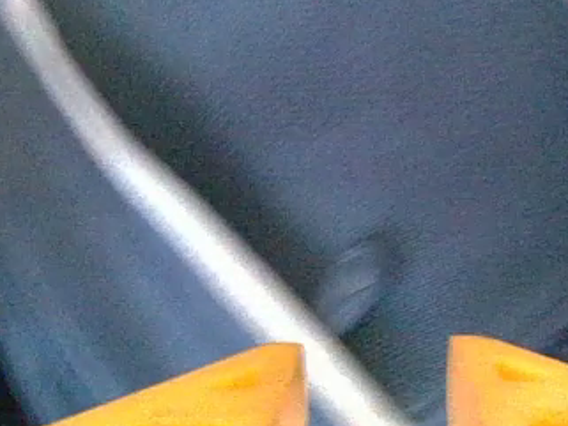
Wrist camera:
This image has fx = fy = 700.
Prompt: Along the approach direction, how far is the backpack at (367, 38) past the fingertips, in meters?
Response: around 0.101m

